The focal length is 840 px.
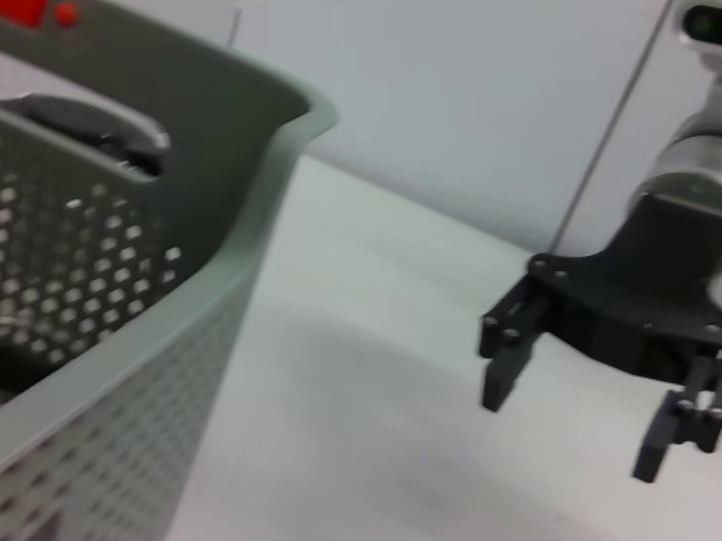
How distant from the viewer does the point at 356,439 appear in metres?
0.449

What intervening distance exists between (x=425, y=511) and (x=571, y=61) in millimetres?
540

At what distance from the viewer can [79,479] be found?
196 millimetres

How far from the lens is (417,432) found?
1.560 ft

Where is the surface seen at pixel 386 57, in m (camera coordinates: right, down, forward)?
(0.026, -0.217, 0.855)

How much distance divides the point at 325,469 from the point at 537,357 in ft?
0.811

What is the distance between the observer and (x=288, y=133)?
0.241 m

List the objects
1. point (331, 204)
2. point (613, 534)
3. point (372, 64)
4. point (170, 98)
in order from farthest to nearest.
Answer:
point (372, 64) > point (331, 204) > point (613, 534) > point (170, 98)

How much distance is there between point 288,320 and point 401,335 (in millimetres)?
83

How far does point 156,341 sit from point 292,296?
0.380 m

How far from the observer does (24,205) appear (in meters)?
0.354

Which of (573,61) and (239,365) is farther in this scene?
(573,61)

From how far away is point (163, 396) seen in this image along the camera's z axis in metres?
0.234

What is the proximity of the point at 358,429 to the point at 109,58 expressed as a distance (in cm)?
23.6

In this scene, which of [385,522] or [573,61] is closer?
[385,522]

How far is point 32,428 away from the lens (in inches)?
5.93

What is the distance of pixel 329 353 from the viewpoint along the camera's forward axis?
0.518 metres

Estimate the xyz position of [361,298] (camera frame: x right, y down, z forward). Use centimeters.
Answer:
(0.0, 2.0, 60.3)

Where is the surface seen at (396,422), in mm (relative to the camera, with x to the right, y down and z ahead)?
(20, 86, 477)

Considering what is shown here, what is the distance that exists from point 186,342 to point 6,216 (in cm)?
17.1

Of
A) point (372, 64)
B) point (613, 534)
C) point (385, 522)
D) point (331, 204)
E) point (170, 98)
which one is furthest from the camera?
point (372, 64)

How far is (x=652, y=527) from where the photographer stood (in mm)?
474

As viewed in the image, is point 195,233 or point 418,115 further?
point 418,115
